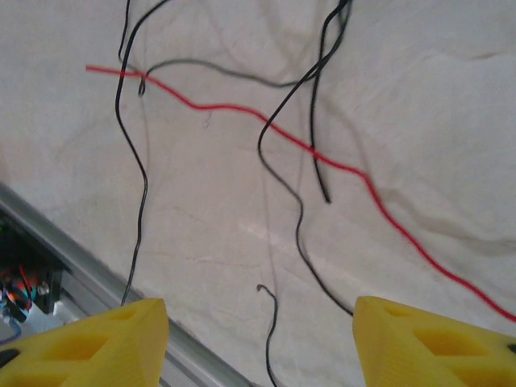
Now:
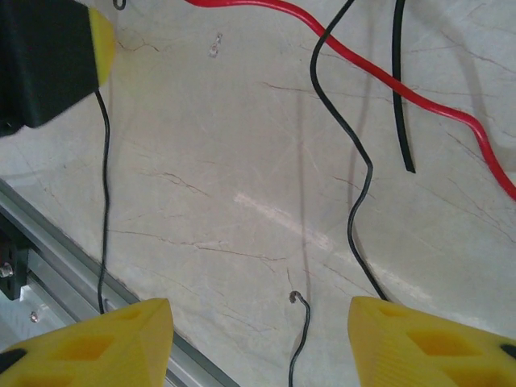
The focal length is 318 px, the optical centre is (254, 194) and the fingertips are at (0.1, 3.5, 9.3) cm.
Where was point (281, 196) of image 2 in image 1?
[254, 221]
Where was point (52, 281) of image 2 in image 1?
[81, 296]
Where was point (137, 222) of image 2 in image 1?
[153, 244]
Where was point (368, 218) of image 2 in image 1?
[309, 234]
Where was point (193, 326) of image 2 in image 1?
[196, 323]
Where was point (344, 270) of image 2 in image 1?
[297, 271]
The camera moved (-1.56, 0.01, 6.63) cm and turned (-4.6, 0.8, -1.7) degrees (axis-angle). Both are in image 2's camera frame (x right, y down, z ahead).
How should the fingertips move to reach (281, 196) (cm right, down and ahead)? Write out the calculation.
Same point in image 1: (254, 221)
Lens distortion: small
With the camera's turn undone = (254, 221) rotated by (4.6, -0.8, 1.7) degrees = (249, 195)
Disparity in x = 249 - 281 = -32 px
Pixels from centre = 249 - 254 = -5 px
Depth = (focal length * move right - pixels from centre * move ahead) / disparity = (318 * (-1.56) - (-5) * 6.63) / (-32) = (-496.08 - (-33.15)) / (-32) = -462.93 / (-32) = 14.5 cm
Right of the camera = (x - centre x) * depth / focal length = (281 - 254) * 14.5 / 318 = 1.2 cm
Down from the camera = (y - centre y) * depth / focal length = (196 - 194) * 14.5 / 318 = 0.1 cm
Offset = (right, down, depth) - fingertips = (1.2, 0.1, 14.5) - (0.1, 3.5, 9.3) = (1.1, -3.4, 5.2) cm
Between the fingers? no
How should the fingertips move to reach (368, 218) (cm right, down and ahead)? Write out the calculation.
Same point in image 1: (309, 234)
Lens distortion: small
With the camera's turn undone = (309, 234) rotated by (4.6, -0.8, 1.7) degrees = (303, 210)
Disparity in x = 303 - 368 = -65 px
Pixels from centre = 303 - 254 = 49 px
Depth = (focal length * move right - pixels from centre * move ahead) / disparity = (318 * (-1.56) - 49 * 6.63) / (-65) = (-496.08 - 324.87) / (-65) = -820.95 / (-65) = 12.6 cm
Right of the camera = (x - centre x) * depth / focal length = (368 - 254) * 12.6 / 318 = 4.5 cm
Down from the camera = (y - centre y) * depth / focal length = (218 - 194) * 12.6 / 318 = 1.0 cm
Offset = (right, down, depth) - fingertips = (4.5, 1.0, 12.6) - (0.1, 3.5, 9.3) = (4.4, -2.5, 3.3) cm
Between the fingers? no
